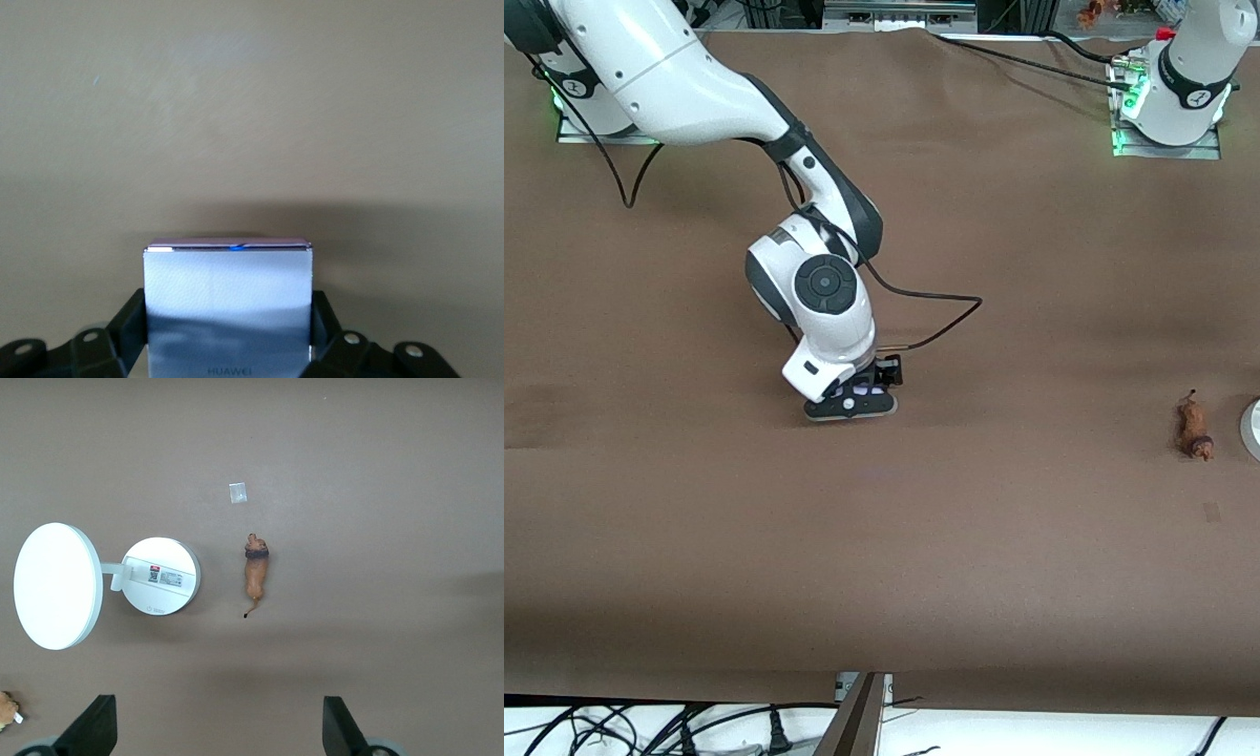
Measured in 3D, the distance from the lion at (257, 575) to pixel (408, 417) is 330 mm.
As the crow flies, pixel (27, 661) to pixel (328, 418) is 623 mm.
Between pixel (27, 661) and the lion at (257, 575), the object deeper in the scene is pixel (27, 661).
The depth of pixel (121, 428) is 548 mm.
The direct distance between pixel (466, 701) and pixel (3, 541) works out to 782 mm.
A string stretched from pixel (121, 428) to pixel (54, 537) would measure 302 mm.
